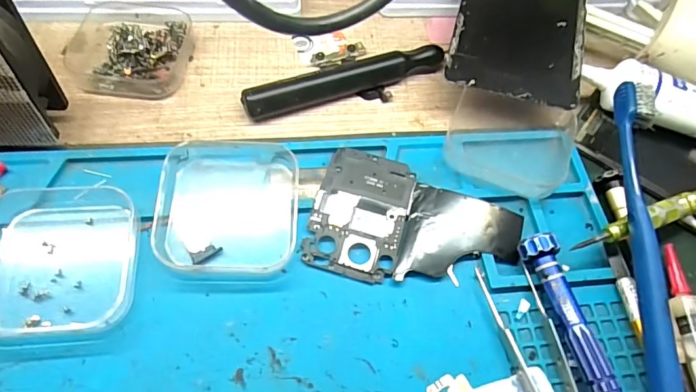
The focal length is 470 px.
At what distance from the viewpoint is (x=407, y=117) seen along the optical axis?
0.28 meters

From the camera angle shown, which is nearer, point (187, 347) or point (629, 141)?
point (187, 347)

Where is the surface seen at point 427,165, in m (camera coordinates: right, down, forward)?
(0.042, -0.016, 0.249)

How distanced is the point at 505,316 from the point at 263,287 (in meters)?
0.11

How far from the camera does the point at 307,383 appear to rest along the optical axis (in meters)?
0.19

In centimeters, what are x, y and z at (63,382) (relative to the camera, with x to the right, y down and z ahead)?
(-11.2, 7.4, 18.5)

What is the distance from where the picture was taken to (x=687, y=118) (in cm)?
25.8

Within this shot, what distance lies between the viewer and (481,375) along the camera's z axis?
199mm

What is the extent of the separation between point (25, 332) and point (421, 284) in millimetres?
168

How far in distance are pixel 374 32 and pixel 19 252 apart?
9.24 inches

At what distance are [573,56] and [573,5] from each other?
0.04 m

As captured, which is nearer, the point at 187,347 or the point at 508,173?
the point at 187,347

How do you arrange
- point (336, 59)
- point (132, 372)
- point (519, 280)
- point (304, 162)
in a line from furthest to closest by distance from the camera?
1. point (336, 59)
2. point (304, 162)
3. point (519, 280)
4. point (132, 372)

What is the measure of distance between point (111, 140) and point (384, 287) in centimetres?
16.4

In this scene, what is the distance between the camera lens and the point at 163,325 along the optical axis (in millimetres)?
200

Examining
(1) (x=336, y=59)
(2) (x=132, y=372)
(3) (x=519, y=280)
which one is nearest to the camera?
(2) (x=132, y=372)

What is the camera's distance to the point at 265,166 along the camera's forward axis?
23.9 centimetres

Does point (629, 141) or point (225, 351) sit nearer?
point (225, 351)

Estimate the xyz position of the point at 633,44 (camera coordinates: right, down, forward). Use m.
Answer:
(0.173, -0.092, 0.285)

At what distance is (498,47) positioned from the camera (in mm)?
269

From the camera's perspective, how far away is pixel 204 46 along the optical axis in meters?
0.29

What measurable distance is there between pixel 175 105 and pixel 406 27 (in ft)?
0.52

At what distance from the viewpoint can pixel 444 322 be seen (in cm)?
21.0
